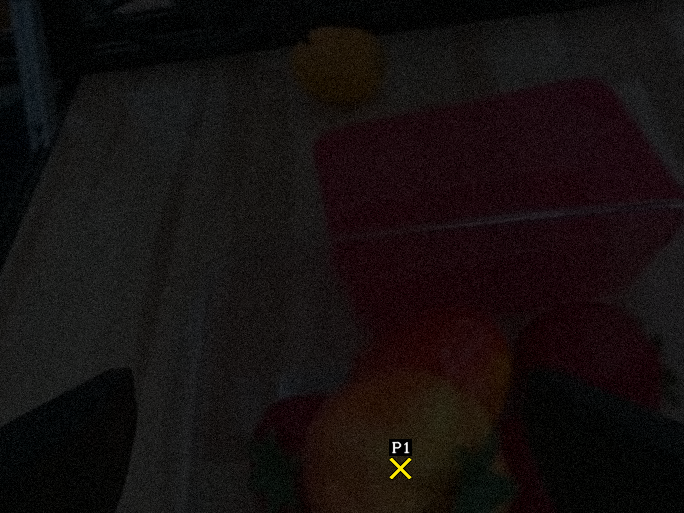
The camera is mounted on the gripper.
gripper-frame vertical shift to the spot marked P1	down 0.064m
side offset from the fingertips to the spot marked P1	right 0.031m
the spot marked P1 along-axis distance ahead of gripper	0.065m
